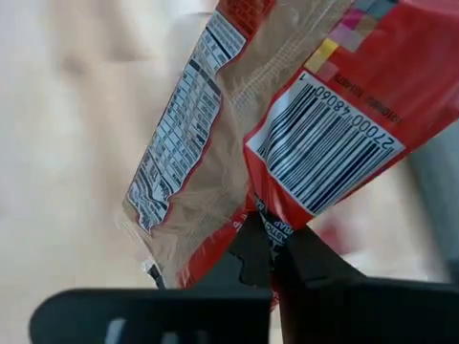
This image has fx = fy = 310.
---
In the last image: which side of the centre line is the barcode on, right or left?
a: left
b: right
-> b: right
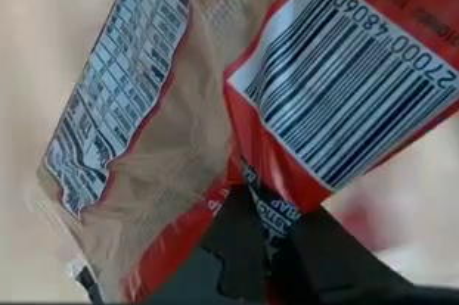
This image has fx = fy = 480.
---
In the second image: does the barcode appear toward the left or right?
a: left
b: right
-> b: right
